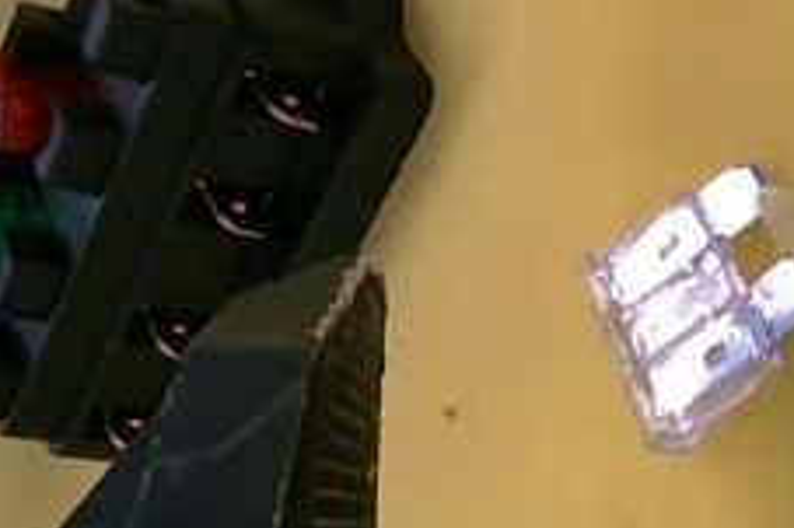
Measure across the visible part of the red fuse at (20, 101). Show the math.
Physical span ≈ 1.0 cm
Opposite edges: (8, 147), (31, 63)
Span in the image = √((31 - 8)² + (147 - 63)²) = 87 px
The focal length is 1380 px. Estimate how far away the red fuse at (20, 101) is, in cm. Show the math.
Distance = focal length × physical span / span in the image = 1380 × 1.0 / 87 = 15.9 cm
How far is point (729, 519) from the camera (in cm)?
10.7
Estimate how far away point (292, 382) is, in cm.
7.3
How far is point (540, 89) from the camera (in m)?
0.135
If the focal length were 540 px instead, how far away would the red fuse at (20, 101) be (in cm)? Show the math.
Distance = focal length × physical span / span in the image = 540 × 1.0 / 87 = 6.2 cm
